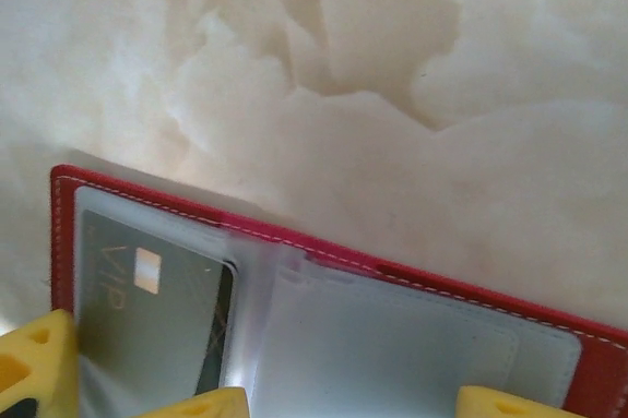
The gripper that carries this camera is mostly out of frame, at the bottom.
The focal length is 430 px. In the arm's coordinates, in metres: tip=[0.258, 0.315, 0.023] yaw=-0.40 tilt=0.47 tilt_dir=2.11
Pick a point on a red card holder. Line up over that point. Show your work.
Red card holder: pixel (617, 363)
Going straight down, the gripper lands at: (369, 384)
Error right in the picture ≈ 0.051 m
Error up in the picture ≈ 0.013 m
Picture right, in the arm's axes = (cos(yaw), sin(yaw)) = (cos(-0.40), sin(-0.40)) = (0.921, -0.389)
Picture up, in the arm's axes = (-sin(yaw), cos(yaw)) = (0.389, 0.921)
Move = error right * picture right + error up * picture up = 0.051 * (0.921, -0.389) + 0.013 * (0.389, 0.921) = (0.052, -0.008) m
Target = tip + move = (0.258, 0.315) + (0.052, -0.008) = (0.310, 0.307) m
Distance to move = sqrt(0.052^2 + (-0.008)^2) = 0.053 m
Already lined up (within 0.02 m)? 0.053 >= 0.02, so no
